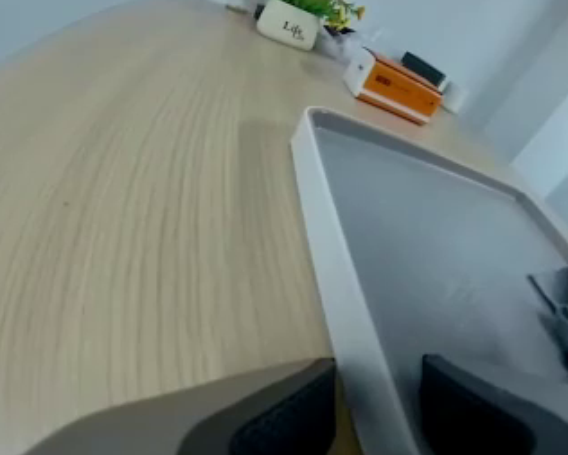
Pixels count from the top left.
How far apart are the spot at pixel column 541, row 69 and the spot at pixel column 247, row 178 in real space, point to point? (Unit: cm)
134.9
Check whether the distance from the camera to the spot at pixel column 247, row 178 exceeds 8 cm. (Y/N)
Y.
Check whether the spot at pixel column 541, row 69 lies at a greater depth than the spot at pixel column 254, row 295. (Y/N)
Y.
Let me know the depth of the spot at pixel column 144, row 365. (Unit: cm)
9.2
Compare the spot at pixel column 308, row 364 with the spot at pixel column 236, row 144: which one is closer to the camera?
spot at pixel column 308, row 364
